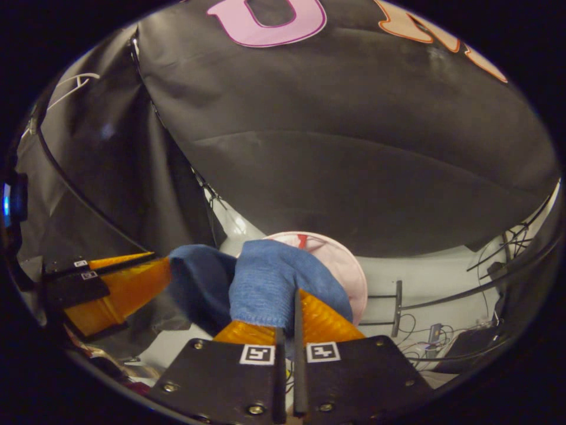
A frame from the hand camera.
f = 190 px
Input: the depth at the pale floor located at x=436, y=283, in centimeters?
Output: 57.2 centimeters
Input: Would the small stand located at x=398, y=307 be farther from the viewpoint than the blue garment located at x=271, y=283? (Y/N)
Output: Y
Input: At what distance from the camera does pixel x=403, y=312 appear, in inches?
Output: 21.8 inches
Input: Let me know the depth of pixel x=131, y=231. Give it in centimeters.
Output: 51.4 centimeters
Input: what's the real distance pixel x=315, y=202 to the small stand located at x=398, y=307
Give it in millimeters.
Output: 599 millimeters
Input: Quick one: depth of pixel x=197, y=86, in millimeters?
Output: 365 millimeters
